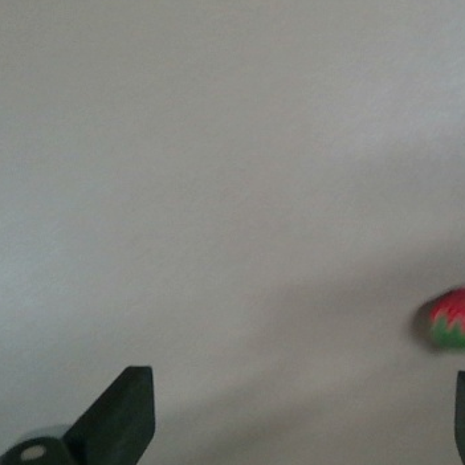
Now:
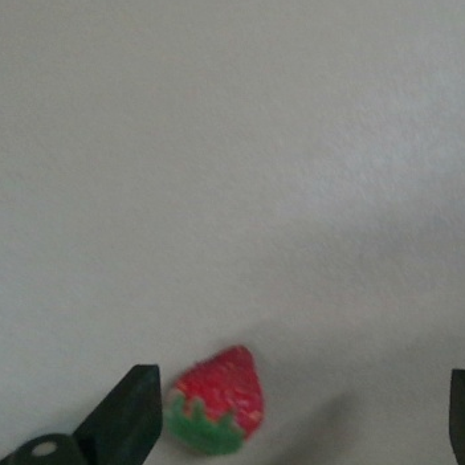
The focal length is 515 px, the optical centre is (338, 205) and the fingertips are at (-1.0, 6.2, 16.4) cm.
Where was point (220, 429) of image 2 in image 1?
out of view
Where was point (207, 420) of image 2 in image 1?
[462, 331]
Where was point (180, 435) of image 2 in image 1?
[442, 341]
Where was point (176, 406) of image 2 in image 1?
[440, 325]
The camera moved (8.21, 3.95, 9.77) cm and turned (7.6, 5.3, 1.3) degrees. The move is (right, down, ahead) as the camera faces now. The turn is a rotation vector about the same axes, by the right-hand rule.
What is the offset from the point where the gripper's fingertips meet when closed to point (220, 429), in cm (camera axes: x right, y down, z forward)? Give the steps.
Same point in image 1: out of view, so can't triangulate
Depth ≈ 16.4 cm
Right of the camera = (x − centre x) × depth ÷ focal length = (220 − 338) × 16.4 ÷ 515 = -3.8 cm
Down from the camera = (y − centre y) × depth ÷ focal length = (429 − 205) × 16.4 ÷ 515 = 7.1 cm
Offset = (right, down, depth) − fingertips = (-3.8, 7.1, 16.4) − (-1.0, 6.2, 16.4) = (-2.8, 0.9, 0.0) cm
Would closing now pinch that exact spot? maybe
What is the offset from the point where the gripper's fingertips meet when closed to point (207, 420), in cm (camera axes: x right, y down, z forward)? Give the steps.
Same point in image 1: (462, 331)
Lens distortion: small
With the camera's turn undone = (462, 331) rotated by (-7.6, -5.3, -1.3) degrees = (420, 401)
Parallax in x = 420 − 207 = 213 px
Pixels from centre = 420 − 338 = 82 px
Depth = (focal length × move right − pixels from centre × move ahead) ÷ parallax = (515 × 8.21 − 82 × 9.77) ÷ 213 = (4228.15 − 801.14) ÷ 213 = 3427.01 ÷ 213 = 16.1 cm
Right of the camera = (x − centre x) × depth ÷ focal length = (207 − 338) × 16.1 ÷ 515 = -4.1 cm
Down from the camera = (y − centre y) × depth ÷ focal length = (420 − 205) × 16.1 ÷ 515 = 6.7 cm
Offset = (right, down, depth) − fingertips = (-4.1, 6.7, 16.1) − (-1.0, 6.2, 16.4) = (-3.1, 0.5, -0.3) cm
Would closing now pinch that exact spot? maybe
